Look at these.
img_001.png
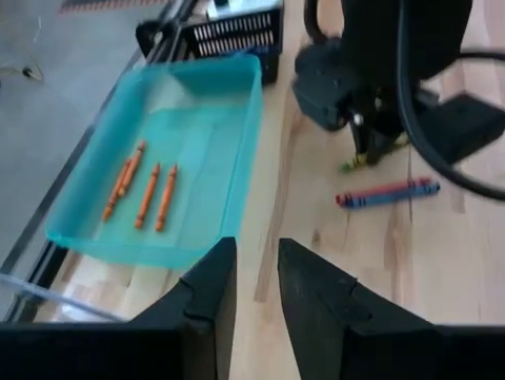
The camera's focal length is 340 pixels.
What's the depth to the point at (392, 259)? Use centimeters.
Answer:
30.9
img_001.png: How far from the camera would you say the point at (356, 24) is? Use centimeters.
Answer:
19.1
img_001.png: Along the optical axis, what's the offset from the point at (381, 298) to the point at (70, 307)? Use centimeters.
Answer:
27.2
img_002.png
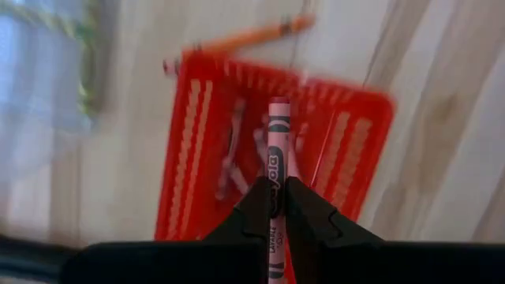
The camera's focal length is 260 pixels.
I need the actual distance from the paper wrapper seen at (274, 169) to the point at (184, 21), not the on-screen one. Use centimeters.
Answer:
13.3
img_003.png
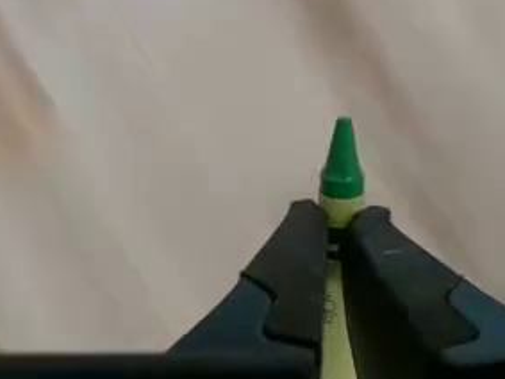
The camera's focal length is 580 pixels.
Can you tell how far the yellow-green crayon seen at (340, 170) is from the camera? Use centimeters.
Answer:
10.1
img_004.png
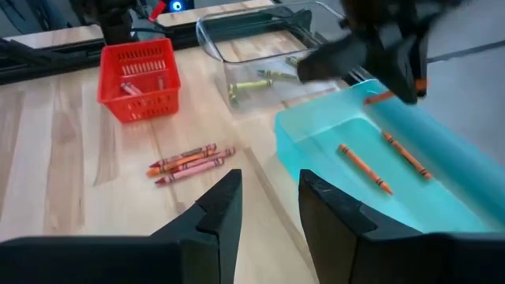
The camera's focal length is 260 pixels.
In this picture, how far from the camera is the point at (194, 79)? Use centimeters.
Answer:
47.2
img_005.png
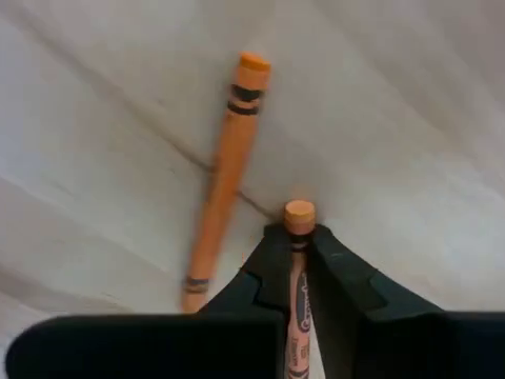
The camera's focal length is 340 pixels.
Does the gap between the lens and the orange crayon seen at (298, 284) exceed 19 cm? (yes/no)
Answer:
no
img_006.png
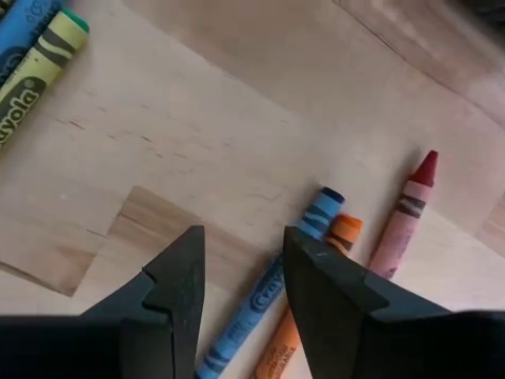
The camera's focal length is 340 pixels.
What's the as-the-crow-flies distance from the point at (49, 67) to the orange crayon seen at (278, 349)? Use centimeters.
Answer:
11.7
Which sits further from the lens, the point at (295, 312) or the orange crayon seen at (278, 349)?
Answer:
orange crayon seen at (278, 349)
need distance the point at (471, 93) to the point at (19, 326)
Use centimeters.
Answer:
15.0
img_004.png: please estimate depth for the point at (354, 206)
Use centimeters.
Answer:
7.4
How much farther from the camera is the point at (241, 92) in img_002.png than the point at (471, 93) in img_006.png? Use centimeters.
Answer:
5.1
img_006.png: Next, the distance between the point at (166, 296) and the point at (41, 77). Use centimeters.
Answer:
6.8
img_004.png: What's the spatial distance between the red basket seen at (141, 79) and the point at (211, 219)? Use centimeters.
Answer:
45.8
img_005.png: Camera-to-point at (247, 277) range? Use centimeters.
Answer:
7.2
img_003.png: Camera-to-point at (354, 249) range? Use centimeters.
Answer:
9.1
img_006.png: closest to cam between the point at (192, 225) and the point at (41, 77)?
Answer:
point at (41, 77)
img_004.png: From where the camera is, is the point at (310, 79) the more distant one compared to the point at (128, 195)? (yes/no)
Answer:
no
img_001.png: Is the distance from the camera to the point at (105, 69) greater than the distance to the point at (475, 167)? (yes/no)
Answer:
yes
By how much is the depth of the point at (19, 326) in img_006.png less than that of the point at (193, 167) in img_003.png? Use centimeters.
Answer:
17.8
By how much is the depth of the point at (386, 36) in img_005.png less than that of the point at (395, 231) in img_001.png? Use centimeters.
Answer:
24.3
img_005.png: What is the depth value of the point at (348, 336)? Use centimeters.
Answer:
6.7
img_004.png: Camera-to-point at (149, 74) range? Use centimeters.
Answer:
47.1
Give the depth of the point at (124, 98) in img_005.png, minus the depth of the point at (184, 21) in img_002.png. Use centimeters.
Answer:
-8.6
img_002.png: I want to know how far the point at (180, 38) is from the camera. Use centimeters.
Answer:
17.6
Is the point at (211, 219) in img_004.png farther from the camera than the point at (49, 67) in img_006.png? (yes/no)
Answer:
no
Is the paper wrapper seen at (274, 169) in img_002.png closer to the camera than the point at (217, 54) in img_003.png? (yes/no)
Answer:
yes
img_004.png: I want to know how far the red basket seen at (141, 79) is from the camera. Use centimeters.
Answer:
46.2
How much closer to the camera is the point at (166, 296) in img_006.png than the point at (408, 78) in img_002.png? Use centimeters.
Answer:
12.1
